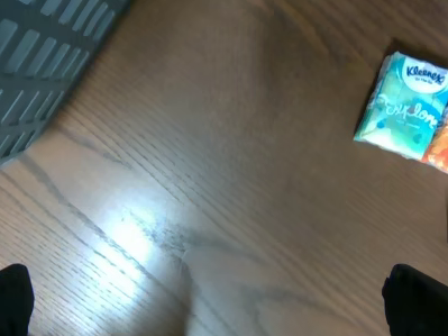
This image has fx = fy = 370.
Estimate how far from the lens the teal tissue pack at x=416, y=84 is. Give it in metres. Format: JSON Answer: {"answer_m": 0.282}
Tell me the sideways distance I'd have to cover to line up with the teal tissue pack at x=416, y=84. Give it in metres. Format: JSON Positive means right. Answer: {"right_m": 0.165}
